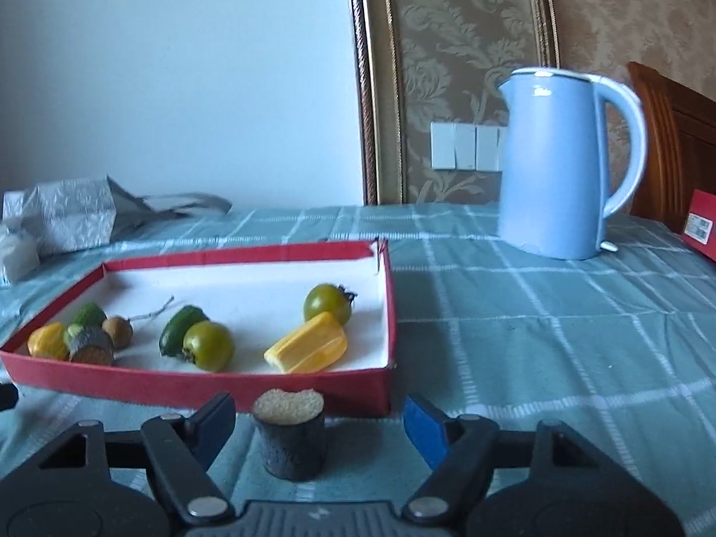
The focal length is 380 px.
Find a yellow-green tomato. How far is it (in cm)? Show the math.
Pixel: (207, 342)
Endpoints: (185, 333), (232, 357)
Span in pixels = √((232 − 185)² + (357 − 333)²) = 53 px
Actual span ≈ 3.5 cm
Distance from the camera = focal length × actual span / span in pixels = 380 × 3.5 / 53 = 25.1 cm
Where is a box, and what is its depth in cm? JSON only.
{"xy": [252, 289], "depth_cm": 35.3}
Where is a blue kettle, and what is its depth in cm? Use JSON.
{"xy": [555, 205], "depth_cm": 37.2}
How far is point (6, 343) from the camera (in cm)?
24.5
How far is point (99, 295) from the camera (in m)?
0.375
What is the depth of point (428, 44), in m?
0.550
